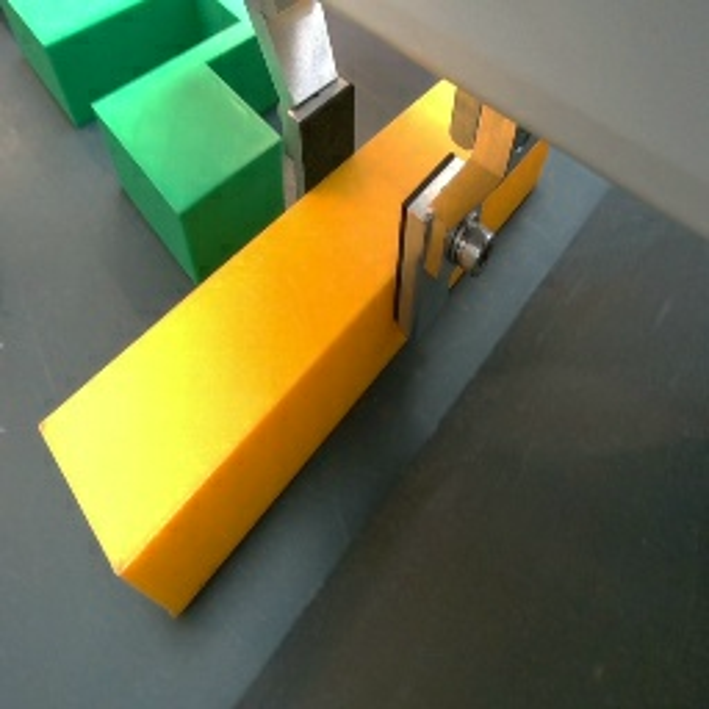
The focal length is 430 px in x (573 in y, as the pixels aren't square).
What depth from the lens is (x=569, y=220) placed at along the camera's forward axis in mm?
192

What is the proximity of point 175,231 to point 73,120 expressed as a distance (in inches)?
3.84

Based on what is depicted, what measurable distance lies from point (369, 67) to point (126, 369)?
186 mm

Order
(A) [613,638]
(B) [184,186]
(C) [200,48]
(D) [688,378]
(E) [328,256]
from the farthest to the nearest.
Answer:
1. (C) [200,48]
2. (B) [184,186]
3. (E) [328,256]
4. (D) [688,378]
5. (A) [613,638]

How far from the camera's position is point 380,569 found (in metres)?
0.11

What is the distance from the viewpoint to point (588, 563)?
0.08 meters

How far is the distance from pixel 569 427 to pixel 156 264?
0.15 metres

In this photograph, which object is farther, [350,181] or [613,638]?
[350,181]

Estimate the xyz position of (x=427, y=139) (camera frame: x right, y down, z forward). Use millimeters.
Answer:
(28, -55, 148)

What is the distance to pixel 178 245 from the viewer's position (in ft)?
0.52

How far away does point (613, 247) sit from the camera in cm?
15.0

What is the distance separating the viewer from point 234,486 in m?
0.11

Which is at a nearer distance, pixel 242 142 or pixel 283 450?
pixel 283 450

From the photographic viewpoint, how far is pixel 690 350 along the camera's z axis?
99mm

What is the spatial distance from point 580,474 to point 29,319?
0.18 metres

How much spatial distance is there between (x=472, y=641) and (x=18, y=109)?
0.842 ft

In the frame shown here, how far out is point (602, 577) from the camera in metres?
0.07

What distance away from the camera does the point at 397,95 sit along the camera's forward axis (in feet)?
0.74

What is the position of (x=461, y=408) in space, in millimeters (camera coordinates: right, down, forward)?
(36, 13, 137)

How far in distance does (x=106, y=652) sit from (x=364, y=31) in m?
0.25

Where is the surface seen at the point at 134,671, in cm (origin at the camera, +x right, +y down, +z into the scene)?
(-5.7, 6.4, 11.4)

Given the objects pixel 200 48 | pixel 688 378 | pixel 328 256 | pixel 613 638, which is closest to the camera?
pixel 613 638

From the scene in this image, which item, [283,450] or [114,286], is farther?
[114,286]
